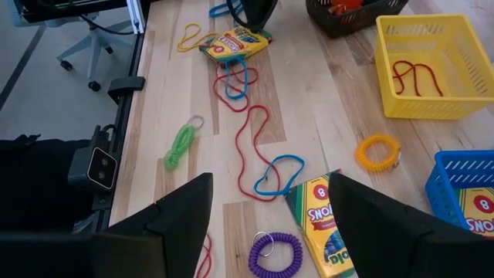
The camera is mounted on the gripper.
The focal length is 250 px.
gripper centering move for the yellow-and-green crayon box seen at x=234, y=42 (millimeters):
33 to the left; 61 up
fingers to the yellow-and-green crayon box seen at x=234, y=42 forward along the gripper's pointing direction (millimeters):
367
